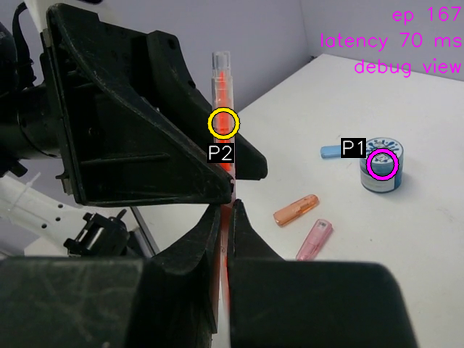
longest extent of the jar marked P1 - 0.091 meters
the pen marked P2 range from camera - 0.128 meters
